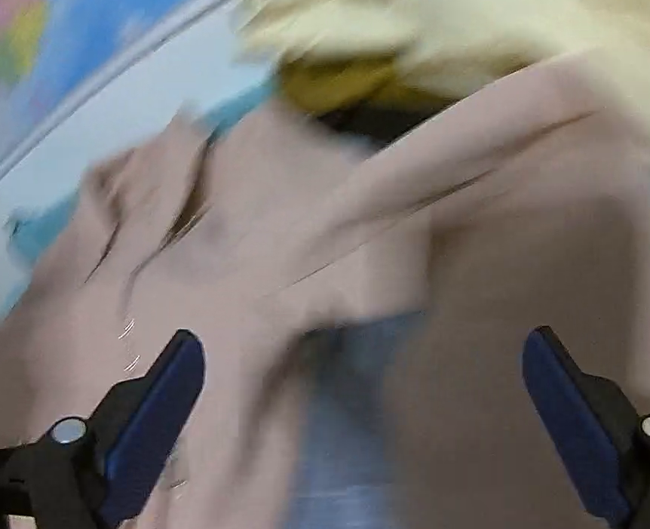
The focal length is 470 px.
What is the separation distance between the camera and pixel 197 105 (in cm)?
46.2

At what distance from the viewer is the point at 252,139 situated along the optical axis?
0.356 metres

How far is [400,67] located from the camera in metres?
0.257

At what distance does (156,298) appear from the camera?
0.322 meters

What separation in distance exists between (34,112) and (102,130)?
0.363 ft

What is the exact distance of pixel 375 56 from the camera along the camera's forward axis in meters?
0.266

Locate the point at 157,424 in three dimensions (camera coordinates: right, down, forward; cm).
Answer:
(-3.3, 3.1, 8.3)

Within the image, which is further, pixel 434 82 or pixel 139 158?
pixel 139 158

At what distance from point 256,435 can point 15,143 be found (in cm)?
53.7

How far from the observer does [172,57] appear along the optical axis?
42.7 centimetres

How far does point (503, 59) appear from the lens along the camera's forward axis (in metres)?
0.217

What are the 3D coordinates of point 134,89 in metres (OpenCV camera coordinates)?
(-0.212, -0.186, 0.454)

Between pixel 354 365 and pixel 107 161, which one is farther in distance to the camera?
pixel 107 161

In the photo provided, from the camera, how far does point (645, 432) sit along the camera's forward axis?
0.063 m

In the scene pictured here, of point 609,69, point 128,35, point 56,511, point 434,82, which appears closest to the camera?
point 56,511

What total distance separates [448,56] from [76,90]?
43.0 cm

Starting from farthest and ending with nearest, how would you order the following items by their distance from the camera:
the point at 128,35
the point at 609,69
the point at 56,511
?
the point at 128,35, the point at 609,69, the point at 56,511

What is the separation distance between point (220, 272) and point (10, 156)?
459mm

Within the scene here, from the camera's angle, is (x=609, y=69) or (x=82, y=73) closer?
(x=609, y=69)

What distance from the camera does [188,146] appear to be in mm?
399

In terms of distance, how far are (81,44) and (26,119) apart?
0.490 ft

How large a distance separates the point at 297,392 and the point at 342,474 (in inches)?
1.96

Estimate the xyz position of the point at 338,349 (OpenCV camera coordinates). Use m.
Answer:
(0.007, 0.044, 0.241)
